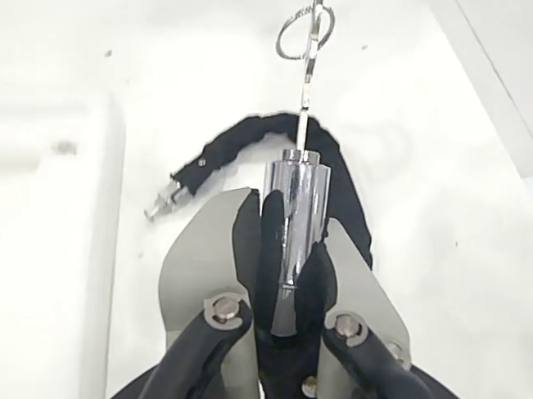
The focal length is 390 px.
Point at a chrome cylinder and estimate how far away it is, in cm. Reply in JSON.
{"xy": [297, 177], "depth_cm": 12.1}
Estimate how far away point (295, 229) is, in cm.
12.0
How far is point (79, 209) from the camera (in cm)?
26.3
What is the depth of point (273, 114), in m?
0.34
